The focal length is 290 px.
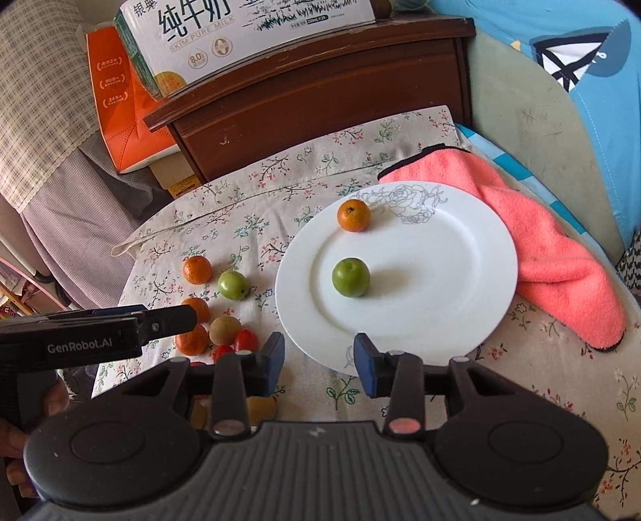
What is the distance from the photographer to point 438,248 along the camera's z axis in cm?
23.7

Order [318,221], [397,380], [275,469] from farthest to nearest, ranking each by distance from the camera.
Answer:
[318,221]
[397,380]
[275,469]

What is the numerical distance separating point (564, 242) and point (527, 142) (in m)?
0.177

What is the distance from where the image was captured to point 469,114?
0.389 meters

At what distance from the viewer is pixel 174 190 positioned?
0.592 meters

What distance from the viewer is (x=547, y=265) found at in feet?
0.560

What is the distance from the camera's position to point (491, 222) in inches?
8.63

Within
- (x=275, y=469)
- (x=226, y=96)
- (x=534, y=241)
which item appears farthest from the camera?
(x=226, y=96)

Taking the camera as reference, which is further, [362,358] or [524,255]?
[524,255]

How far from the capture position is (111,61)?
0.376 m

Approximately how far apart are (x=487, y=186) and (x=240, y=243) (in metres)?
0.276

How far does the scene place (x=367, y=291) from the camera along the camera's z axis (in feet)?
0.779

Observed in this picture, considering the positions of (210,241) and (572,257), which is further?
(210,241)

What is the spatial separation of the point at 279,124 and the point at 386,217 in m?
0.224

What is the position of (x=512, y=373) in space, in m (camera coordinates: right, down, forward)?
(0.133, 0.070, 0.161)

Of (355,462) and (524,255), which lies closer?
(355,462)

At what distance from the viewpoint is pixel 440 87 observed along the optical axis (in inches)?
13.98

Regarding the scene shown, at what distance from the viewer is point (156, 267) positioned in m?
0.373

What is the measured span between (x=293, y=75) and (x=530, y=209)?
32.6cm

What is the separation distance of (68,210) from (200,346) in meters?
0.503

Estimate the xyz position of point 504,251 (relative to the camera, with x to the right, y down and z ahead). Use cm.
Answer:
(14.6, -1.4, 19.8)

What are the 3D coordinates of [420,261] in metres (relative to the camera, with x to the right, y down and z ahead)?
(0.087, -0.007, 0.238)

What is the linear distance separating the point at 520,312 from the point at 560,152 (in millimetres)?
193
